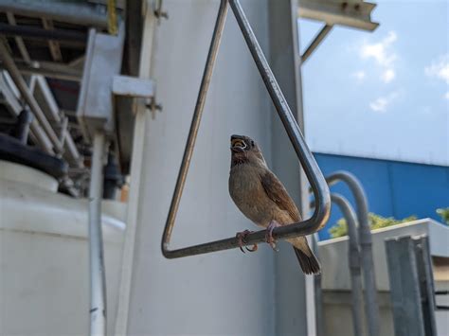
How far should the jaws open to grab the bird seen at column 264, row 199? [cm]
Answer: Roughly 3.4 cm.
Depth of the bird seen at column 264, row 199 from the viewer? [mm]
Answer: It's 385 mm away.
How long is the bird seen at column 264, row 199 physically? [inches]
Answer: Roughly 4.3 in.
